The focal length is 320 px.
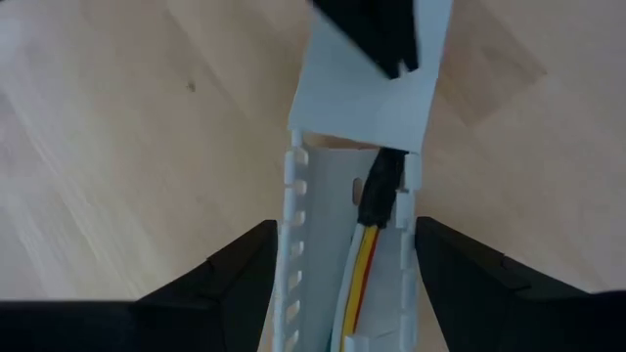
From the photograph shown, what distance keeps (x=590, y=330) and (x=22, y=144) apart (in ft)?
0.949

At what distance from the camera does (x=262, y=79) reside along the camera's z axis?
0.574 feet

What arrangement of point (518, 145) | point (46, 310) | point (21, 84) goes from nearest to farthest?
1. point (46, 310)
2. point (518, 145)
3. point (21, 84)

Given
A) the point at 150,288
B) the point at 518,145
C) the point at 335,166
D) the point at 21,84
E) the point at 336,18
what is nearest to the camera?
the point at 336,18

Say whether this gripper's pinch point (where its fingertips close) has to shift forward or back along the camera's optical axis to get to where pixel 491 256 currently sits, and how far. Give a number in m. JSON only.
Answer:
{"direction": "back", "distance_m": 0.035}

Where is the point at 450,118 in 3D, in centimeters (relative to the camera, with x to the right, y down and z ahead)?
(6.5, -2.9, 15.3)

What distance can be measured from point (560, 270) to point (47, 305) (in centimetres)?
17.4

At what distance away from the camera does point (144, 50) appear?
19.2 centimetres

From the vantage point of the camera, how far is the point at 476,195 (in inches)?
5.85

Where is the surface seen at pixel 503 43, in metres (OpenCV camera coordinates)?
(0.090, -0.065, 0.150)

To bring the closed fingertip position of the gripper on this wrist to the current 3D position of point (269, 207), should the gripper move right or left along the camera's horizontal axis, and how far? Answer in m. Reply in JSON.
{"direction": "left", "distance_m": 0.035}

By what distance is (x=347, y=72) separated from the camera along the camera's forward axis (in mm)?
104

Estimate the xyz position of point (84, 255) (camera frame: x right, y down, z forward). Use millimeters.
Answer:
(-142, 47, 193)

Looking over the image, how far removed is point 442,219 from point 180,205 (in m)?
0.141

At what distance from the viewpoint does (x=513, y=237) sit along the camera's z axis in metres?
0.144

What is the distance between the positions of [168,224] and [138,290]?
4.4 cm

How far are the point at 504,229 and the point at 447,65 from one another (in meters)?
0.083

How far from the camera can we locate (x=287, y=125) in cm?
17.0

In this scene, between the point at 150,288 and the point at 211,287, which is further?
the point at 150,288

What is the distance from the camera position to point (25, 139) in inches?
8.18

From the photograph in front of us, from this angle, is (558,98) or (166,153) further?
(166,153)

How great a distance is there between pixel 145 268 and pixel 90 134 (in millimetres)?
92

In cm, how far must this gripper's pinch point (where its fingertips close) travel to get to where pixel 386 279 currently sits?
2.5

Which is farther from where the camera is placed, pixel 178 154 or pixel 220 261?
pixel 178 154

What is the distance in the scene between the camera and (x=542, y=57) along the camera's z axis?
0.146 metres

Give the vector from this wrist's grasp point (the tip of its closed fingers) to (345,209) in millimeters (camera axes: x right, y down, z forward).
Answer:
(2, -7, 17)

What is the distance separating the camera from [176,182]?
182 millimetres
